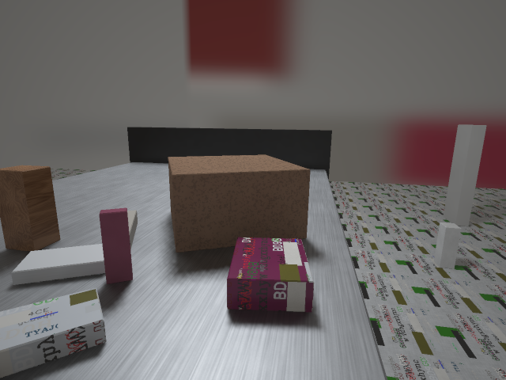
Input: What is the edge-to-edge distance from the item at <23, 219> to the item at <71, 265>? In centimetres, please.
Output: 3
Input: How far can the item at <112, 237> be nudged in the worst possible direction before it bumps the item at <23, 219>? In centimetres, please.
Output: 11
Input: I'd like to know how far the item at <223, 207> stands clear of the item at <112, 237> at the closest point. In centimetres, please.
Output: 5
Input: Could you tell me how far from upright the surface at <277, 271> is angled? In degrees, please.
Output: 90
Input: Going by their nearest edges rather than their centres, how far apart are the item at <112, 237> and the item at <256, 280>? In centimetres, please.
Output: 9
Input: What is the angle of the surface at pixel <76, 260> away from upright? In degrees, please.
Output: 89
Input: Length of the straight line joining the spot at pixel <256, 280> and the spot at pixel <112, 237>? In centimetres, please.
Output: 12
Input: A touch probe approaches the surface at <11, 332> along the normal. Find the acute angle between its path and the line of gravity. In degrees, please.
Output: 0
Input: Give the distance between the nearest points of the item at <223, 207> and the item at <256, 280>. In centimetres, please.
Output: 3
